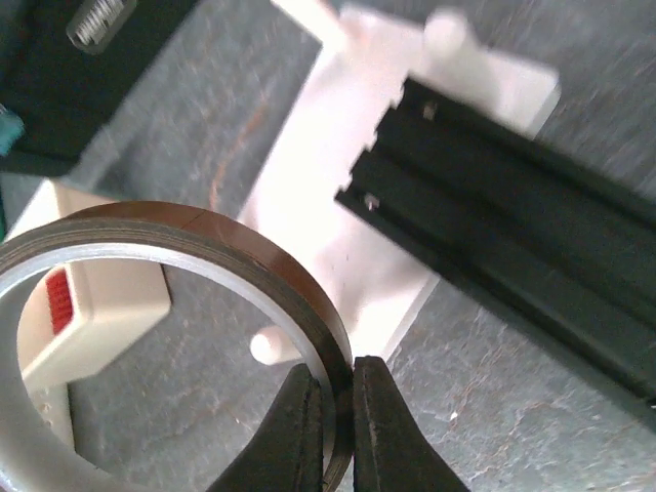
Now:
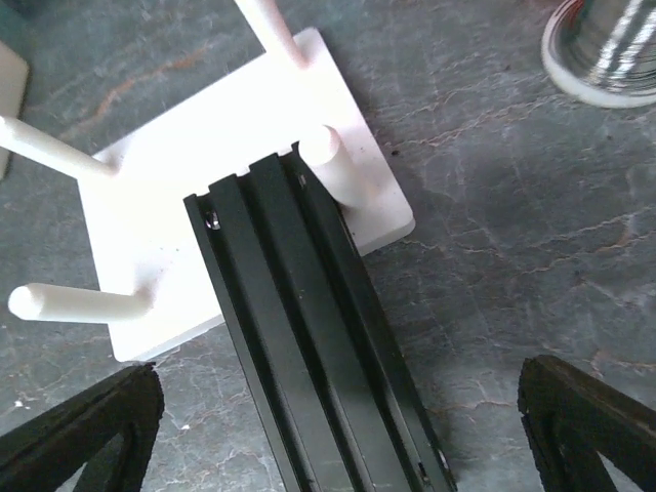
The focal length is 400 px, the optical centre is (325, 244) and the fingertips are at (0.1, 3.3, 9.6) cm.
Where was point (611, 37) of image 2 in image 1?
out of view
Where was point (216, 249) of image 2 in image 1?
[392, 221]
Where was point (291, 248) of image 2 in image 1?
[465, 171]
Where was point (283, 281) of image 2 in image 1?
[476, 204]
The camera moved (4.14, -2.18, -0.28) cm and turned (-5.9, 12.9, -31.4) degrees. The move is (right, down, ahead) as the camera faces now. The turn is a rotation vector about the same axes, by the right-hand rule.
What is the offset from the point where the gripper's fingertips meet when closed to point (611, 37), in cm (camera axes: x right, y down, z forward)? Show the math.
In image 1: out of view, so can't triangulate
Depth by eye ≈ 14.9 cm
Right of the camera ≈ 10.8 cm
Down from the camera ≈ -7.8 cm
Offset = (right, down, depth) − fingertips = (10.8, -7.8, 14.9) − (0.1, 3.3, 9.6) = (10.7, -11.1, 5.3) cm
Between the fingers? no
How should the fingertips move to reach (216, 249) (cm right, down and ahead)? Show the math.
In image 1: (392, 221)
Lens distortion: small
Corrected for the turn = (392, 221) rotated by (5.9, -12.9, 31.4) degrees = (319, 196)
Parallax in x = 319 − 216 = 103 px
Pixels from centre = 319 − 325 = -6 px
Depth = (focal length × move right − pixels from centre × move ahead) / parallax = (400 × 4.14 − (-6) × (-0.28)) / 103 = (1656 − 1.68) / 103 = 1654.32 / 103 = 16.1 cm
Right of the camera = (x − centre x) × depth / focal length = (216 − 325) × 16.1 / 400 = -4.4 cm
Down from the camera = (y − centre y) × depth / focal length = (249 − 244) × 16.1 / 400 = 0.2 cm
Offset = (right, down, depth) − fingertips = (-4.4, 0.2, 16.1) − (0.1, 3.3, 9.6) = (-4.5, -3.1, 6.5) cm
Between the fingers? no
